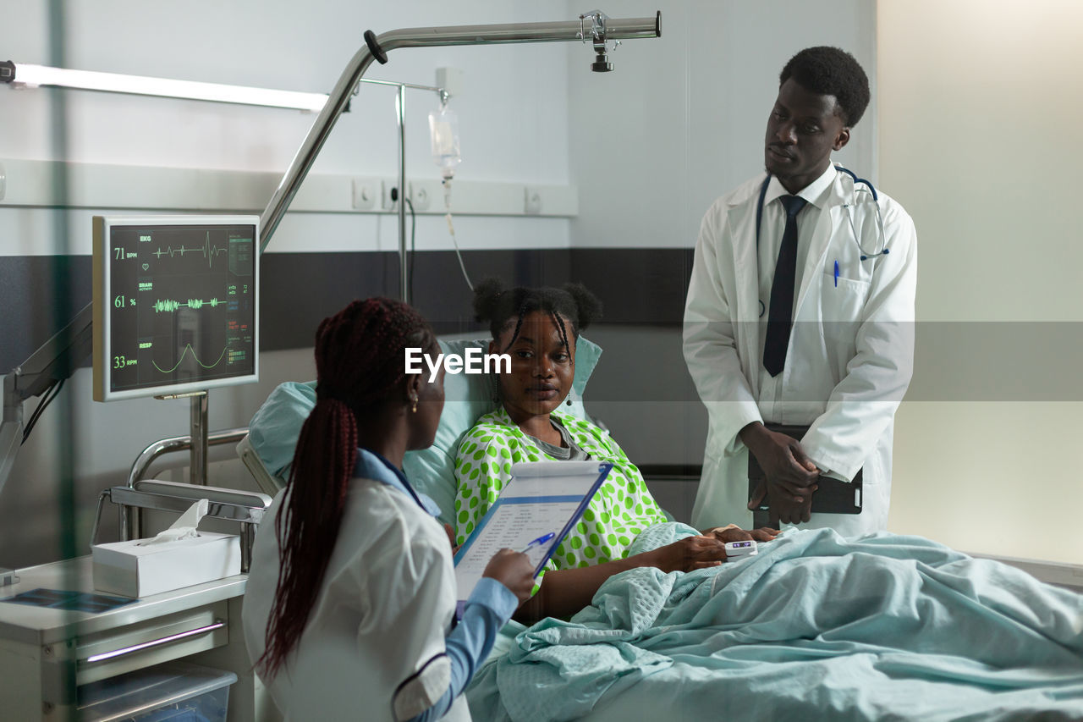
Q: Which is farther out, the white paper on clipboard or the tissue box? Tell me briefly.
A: The tissue box.
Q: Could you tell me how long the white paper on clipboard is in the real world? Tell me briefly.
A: Maybe 1.0 ft.
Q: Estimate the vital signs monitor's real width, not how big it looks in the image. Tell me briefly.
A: Close to 1.3 ft.
